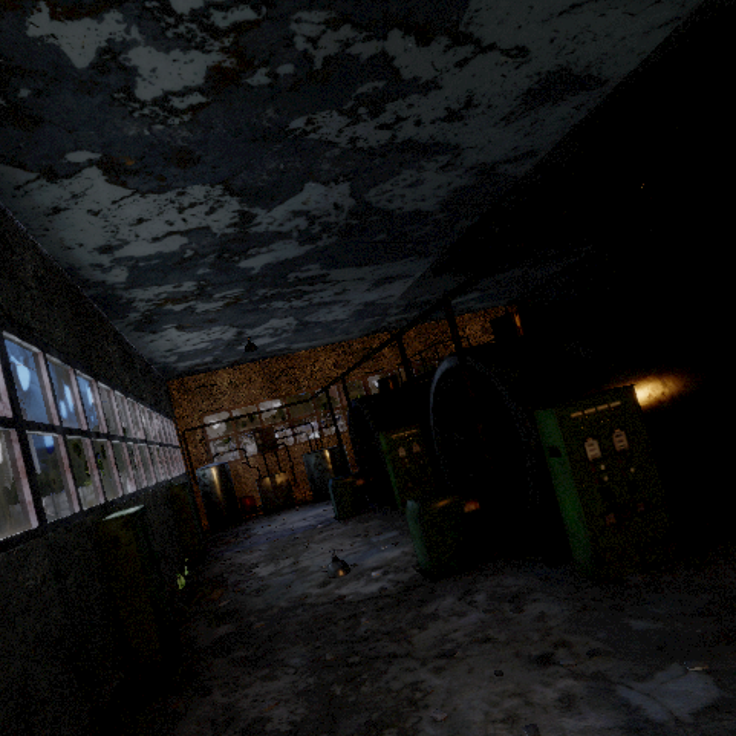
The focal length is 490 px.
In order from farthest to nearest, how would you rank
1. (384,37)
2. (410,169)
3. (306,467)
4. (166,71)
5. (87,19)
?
(306,467) > (410,169) > (384,37) > (166,71) > (87,19)

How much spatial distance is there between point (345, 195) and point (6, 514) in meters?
49.2

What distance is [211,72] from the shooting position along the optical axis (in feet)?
17.7

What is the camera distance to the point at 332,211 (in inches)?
377

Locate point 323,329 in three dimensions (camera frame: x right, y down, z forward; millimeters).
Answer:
(-1885, -1463, 19908)

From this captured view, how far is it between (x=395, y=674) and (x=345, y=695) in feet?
2.08

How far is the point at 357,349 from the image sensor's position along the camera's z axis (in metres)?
24.1

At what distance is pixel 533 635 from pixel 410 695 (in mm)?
1669

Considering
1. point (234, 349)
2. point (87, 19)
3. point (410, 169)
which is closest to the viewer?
point (87, 19)

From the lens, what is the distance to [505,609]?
21.3ft

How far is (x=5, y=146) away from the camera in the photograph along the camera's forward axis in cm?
538

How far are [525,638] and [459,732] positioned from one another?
1730 mm

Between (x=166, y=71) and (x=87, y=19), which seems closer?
(x=87, y=19)

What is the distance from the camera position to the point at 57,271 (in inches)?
318

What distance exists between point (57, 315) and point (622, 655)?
8.65 metres

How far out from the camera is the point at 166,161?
21.5 feet

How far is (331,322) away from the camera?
1892 centimetres

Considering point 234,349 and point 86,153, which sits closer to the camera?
point 86,153

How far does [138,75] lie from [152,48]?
0.38 m

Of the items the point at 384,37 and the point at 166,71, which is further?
the point at 384,37

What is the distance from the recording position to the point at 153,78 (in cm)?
520

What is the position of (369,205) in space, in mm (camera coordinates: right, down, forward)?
(-30, -3070, 9808)

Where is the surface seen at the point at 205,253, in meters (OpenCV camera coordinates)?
(-3.24, -2.23, 9.65)
